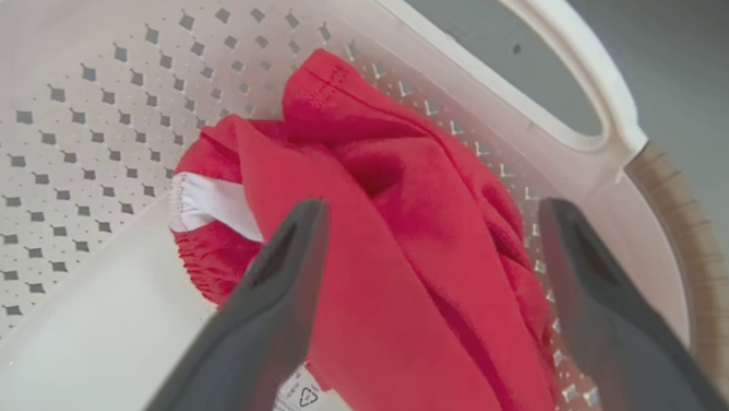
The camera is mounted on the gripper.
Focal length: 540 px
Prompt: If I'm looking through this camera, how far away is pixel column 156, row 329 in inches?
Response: 10.5 in

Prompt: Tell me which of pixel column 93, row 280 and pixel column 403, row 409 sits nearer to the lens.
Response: pixel column 403, row 409

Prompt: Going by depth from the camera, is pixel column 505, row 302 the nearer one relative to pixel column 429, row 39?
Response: yes

